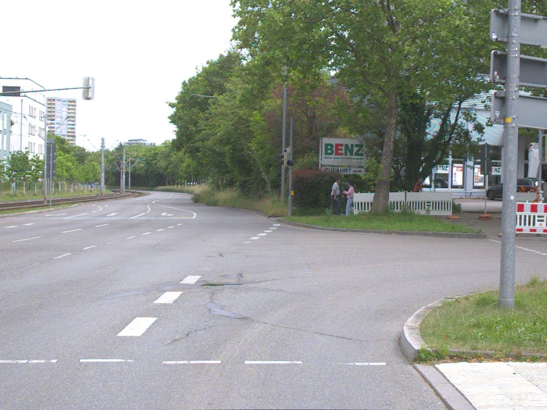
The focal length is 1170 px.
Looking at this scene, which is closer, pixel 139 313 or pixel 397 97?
pixel 139 313

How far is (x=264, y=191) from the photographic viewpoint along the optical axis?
73.0 meters

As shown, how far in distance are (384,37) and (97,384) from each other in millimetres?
36140

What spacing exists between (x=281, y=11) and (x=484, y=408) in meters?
33.0

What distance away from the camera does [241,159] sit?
74.0 meters

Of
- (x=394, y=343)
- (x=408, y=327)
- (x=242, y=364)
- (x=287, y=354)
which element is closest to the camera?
(x=242, y=364)

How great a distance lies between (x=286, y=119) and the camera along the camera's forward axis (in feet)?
192

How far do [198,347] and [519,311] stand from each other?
388 cm

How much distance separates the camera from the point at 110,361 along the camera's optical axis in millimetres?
10106

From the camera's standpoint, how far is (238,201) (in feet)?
252

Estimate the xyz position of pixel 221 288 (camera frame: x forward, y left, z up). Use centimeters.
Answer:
(1711, 76, -121)

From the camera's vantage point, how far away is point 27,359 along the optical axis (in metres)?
10.1

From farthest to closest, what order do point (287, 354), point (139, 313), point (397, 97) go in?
1. point (397, 97)
2. point (139, 313)
3. point (287, 354)

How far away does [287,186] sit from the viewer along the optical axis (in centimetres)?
6118

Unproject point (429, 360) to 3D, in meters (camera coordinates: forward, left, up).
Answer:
(9.94, -1.32, -1.31)

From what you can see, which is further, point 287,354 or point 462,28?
point 462,28

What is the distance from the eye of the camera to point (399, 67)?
152 ft

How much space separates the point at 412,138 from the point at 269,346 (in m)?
42.2

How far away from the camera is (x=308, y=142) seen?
57.1m

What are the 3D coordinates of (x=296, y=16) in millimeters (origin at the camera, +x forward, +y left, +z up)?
(42827, -840, 6868)

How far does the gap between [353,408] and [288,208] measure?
45.1 metres

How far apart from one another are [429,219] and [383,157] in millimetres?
9153

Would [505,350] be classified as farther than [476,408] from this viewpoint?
Yes
